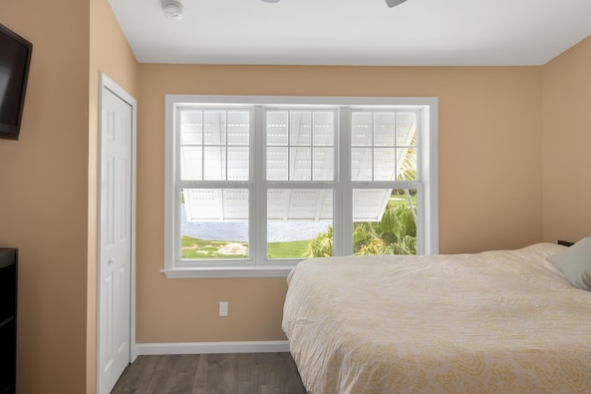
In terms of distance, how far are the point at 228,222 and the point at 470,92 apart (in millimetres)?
2347

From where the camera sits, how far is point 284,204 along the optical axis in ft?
11.5

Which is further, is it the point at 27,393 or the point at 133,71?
the point at 133,71

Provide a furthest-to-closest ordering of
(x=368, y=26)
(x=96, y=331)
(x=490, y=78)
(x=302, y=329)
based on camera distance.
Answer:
(x=490, y=78), (x=368, y=26), (x=96, y=331), (x=302, y=329)

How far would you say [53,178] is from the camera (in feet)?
7.34

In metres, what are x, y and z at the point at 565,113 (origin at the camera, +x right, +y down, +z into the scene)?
(2.11, -0.66, 3.12)

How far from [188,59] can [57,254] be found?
5.91 feet

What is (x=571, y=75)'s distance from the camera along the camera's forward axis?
305cm

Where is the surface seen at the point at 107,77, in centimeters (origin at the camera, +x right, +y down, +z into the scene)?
(-118, -75, 251)

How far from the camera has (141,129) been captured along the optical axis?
10.7 ft

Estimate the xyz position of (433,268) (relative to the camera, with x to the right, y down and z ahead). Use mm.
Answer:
(899, 468, 2626)

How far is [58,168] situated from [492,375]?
228cm

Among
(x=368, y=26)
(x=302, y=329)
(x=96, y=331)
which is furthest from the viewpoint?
(x=368, y=26)

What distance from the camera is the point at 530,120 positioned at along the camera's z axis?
340 cm

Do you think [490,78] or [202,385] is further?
[490,78]

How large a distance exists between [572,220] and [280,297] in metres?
2.36

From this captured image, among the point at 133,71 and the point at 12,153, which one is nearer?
the point at 12,153

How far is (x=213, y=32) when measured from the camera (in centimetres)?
290

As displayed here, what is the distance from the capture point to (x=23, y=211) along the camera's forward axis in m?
2.22

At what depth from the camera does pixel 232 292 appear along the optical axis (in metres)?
3.34

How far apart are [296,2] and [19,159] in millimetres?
1892

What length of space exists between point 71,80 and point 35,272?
42.6 inches

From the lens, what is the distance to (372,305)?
1.78m
